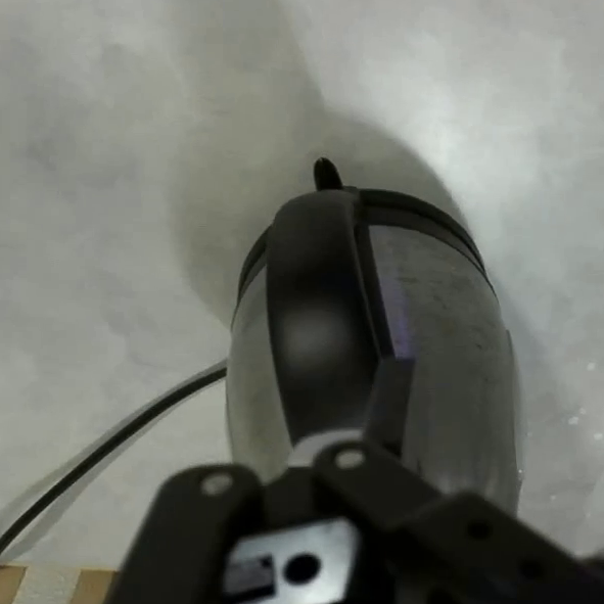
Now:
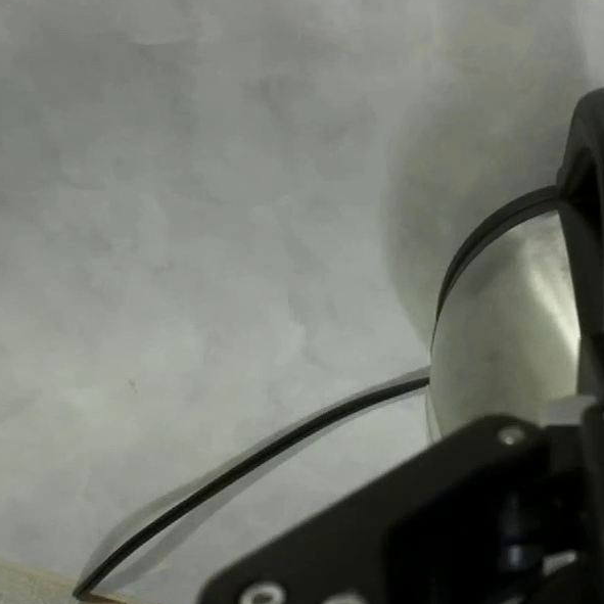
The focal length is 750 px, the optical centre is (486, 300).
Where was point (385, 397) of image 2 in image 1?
[212, 379]
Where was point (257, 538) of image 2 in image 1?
[128, 500]
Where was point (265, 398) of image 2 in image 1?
[105, 395]
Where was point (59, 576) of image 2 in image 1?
out of view
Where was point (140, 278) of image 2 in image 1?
out of view
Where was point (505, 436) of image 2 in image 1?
on the gripper
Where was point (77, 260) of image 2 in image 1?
out of view
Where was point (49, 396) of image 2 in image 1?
out of view
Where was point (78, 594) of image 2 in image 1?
out of view
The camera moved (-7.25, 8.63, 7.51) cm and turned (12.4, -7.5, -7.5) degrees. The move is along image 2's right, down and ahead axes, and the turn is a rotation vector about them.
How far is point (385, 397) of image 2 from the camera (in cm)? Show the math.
In image 1: (212, 379)
Lens distortion: small
Without the rotation = (212, 379) rotated by (-12.4, 7.5, 7.5) degrees = (291, 512)
Disparity in y = 512 − 397 = 115 px
Pixels from centre = 512 − 300 = 212 px
Depth = (focal length × move down − pixels from centre × move ahead) / disparity = (750 × 8.63 − 212 × 7.51) / 115 = (6472.5 − 1592.12) / 115 = 4880.38 / 115 = 42.4 cm
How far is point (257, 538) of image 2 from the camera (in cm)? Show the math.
In image 1: (128, 500)
Lens distortion: small
Without the rotation = (128, 500) rotated by (-12.4, 7.5, 7.5) degrees = (186, 625)
Disparity in y = 625 − 538 = 87 px
Pixels from centre = 625 − 300 = 325 px
Depth = (focal length × move down − pixels from centre × move ahead) / disparity = (750 × 8.63 − 325 × 7.51) / 87 = (6472.5 − 2440.75) / 87 = 4031.75 / 87 = 46.3 cm
